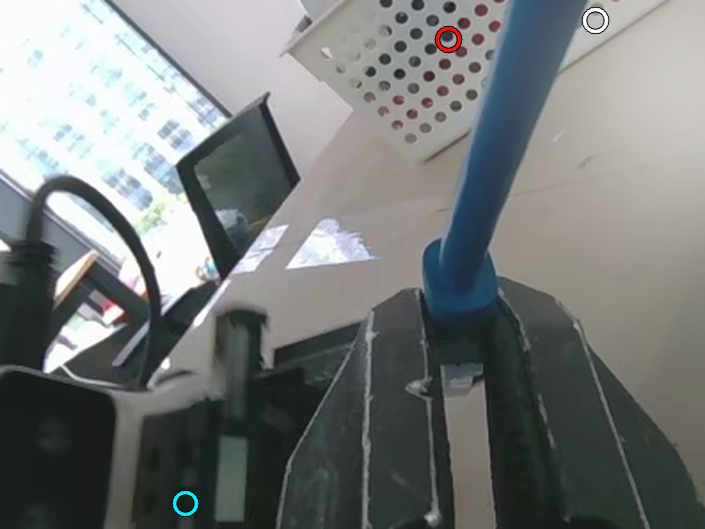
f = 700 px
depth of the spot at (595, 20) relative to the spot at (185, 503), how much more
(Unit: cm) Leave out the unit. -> 26.6
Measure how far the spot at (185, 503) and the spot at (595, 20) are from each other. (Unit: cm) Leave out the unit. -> 39.7
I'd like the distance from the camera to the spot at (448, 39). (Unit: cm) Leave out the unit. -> 48.3
